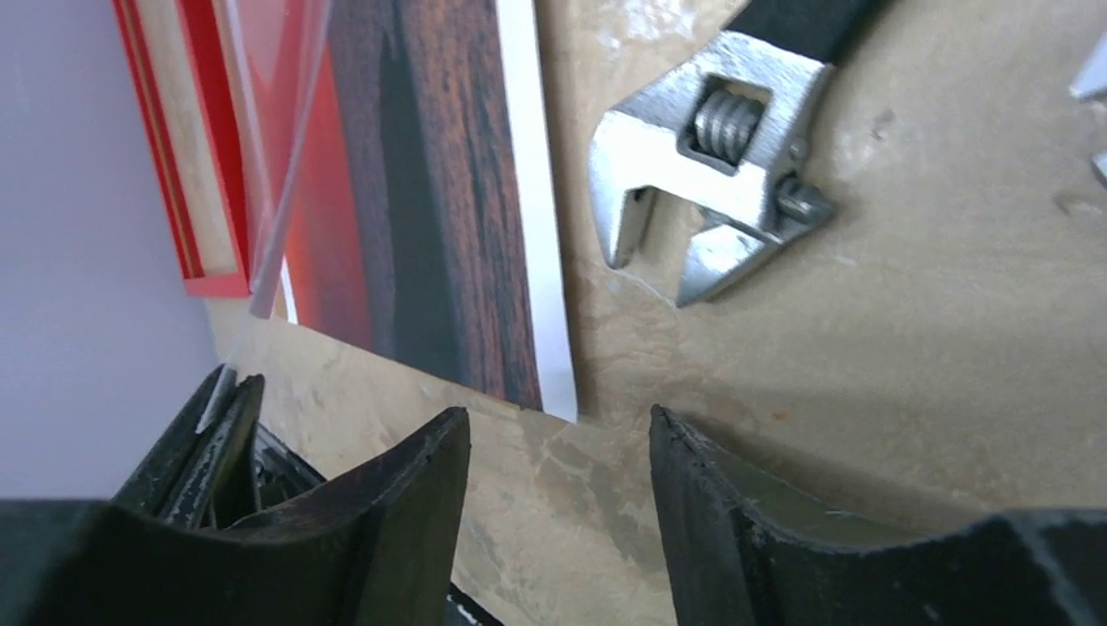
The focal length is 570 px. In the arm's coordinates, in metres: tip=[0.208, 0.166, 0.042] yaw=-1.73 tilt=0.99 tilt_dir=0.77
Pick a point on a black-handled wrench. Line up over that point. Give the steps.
Black-handled wrench: at (701, 140)
Going straight down, the gripper lands at: (627, 394)
Error right in the image ≈ 0.029 m
Error up in the image ≈ 0.070 m
Image right, in the arm's axes = (cos(yaw), sin(yaw)) = (cos(-1.73), sin(-1.73)) = (-0.159, -0.987)
Image up, in the arm's axes = (-sin(yaw), cos(yaw)) = (0.987, -0.159)
Move = error right × image right + error up × image up = 0.029 × (-0.159, -0.987) + 0.070 × (0.987, -0.159) = (0.064, -0.040) m
Target = tip + move = (0.208, 0.166) + (0.064, -0.040) = (0.272, 0.126) m
Length of the move = √(0.064² + (-0.040)²) = 0.075 m
Lined up before moving (within 0.02 m)? 0.075 ≥ 0.02, so no
